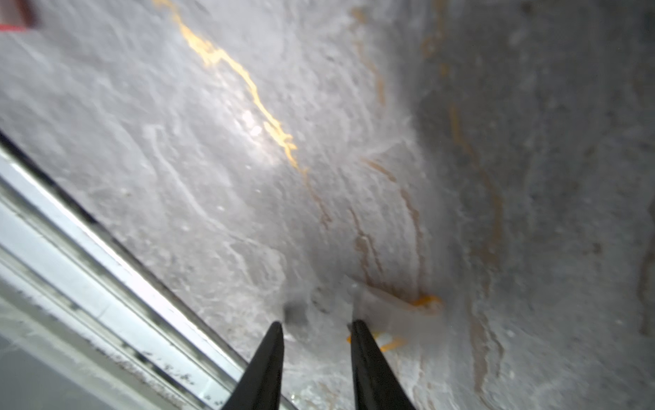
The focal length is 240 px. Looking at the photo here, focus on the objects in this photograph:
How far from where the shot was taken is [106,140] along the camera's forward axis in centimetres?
7.1

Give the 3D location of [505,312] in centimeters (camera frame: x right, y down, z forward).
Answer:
(6.8, 3.8, 9.3)

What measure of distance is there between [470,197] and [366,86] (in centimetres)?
4.5

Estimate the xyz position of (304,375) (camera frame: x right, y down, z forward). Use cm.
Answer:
(-1.1, 7.7, 11.6)

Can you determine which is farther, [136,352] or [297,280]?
[136,352]

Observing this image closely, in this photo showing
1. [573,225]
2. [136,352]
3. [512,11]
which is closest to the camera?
[512,11]

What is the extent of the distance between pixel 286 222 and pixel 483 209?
6.3 cm

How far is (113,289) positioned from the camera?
0.319 ft

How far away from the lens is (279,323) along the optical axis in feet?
0.299

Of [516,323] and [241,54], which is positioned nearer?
[241,54]

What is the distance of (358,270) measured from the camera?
0.088 m

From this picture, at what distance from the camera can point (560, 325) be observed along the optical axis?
0.311ft

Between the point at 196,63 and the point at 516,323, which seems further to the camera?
the point at 516,323

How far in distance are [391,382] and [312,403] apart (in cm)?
8.3

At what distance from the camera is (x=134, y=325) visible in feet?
0.348

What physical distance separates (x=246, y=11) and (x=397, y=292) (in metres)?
0.094

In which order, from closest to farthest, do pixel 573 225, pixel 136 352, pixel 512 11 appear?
pixel 512 11
pixel 573 225
pixel 136 352

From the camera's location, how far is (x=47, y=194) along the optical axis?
0.258 feet

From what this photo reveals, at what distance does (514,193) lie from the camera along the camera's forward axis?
7.3cm

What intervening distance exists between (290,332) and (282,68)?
0.095 m

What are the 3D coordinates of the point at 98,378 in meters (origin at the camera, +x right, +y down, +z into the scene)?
(-0.121, 0.086, 0.121)

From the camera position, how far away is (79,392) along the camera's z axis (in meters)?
0.128

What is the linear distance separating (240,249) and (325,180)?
4.0 cm
